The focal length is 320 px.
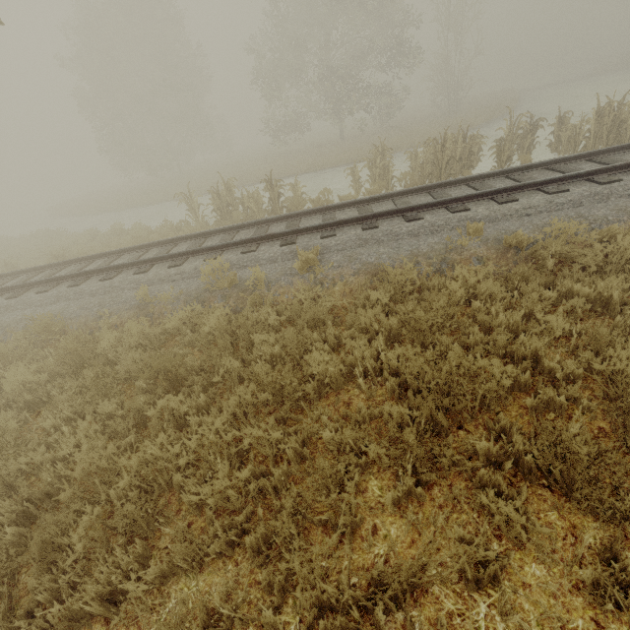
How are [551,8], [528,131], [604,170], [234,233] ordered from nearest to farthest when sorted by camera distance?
1. [604,170]
2. [234,233]
3. [528,131]
4. [551,8]

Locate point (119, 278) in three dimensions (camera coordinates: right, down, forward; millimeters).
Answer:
(-5103, -964, 8227)

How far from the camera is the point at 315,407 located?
12.9 ft

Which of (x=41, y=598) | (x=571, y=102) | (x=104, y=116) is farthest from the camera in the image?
(x=104, y=116)

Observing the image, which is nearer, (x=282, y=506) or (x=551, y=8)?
(x=282, y=506)

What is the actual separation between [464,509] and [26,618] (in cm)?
397

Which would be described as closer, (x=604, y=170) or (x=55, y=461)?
(x=55, y=461)

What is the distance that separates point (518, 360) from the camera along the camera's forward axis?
3.88m

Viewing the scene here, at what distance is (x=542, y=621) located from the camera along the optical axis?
2.16m

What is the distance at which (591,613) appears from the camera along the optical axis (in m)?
2.15

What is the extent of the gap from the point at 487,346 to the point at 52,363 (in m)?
6.87

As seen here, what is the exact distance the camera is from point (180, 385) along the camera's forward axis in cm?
472

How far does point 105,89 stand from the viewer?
86.3 feet

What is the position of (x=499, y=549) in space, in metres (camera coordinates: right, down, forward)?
(1.48, 1.89, 2.53)

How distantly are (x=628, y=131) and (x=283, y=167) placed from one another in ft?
56.2

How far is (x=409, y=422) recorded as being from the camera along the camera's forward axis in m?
3.49

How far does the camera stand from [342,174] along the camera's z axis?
18.3 m

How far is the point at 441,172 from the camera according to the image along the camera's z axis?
10867 millimetres

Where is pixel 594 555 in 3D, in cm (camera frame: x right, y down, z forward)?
(211, 182, 238)

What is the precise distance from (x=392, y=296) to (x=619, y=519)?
13.0ft

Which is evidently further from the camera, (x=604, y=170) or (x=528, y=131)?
(x=528, y=131)

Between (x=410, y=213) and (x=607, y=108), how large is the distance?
7686mm
